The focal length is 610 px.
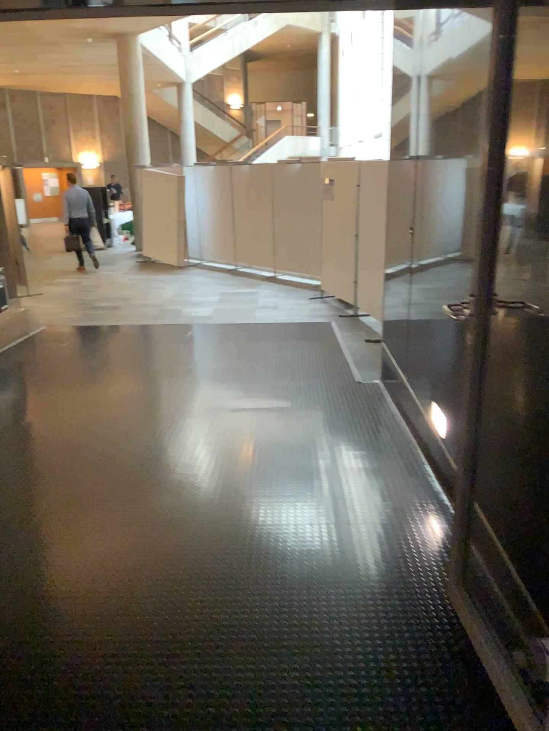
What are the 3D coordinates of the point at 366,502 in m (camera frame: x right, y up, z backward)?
(0.44, -0.69, -3.01)

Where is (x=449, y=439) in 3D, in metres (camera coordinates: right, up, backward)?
(0.57, -0.25, -2.01)

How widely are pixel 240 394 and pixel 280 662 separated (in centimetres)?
287

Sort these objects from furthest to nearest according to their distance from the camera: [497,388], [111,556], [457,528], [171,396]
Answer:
[171,396], [111,556], [457,528], [497,388]

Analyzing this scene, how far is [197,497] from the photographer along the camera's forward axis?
3.09 m

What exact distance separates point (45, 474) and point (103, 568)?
43.6 inches

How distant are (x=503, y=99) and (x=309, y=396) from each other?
3.16 meters

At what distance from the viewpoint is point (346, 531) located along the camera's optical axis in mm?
2744

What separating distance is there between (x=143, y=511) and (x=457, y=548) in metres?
1.53

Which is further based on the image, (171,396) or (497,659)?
(171,396)

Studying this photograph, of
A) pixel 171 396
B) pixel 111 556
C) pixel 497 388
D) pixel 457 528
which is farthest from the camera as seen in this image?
pixel 171 396

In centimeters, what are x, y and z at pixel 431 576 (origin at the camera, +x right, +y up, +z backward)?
(61, -83, -239)

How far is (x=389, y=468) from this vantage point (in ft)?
11.2

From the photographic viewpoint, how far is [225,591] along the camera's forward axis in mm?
2330

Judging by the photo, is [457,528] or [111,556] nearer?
[457,528]

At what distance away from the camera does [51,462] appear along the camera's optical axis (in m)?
3.55

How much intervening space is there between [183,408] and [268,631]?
8.26ft

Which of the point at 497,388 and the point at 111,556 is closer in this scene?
the point at 497,388

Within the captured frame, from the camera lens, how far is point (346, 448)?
12.1 ft

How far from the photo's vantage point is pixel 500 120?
1.67 m

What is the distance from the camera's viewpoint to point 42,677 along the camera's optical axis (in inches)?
75.4

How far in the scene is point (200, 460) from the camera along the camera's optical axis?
3.56 m

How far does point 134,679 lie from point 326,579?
0.81 m
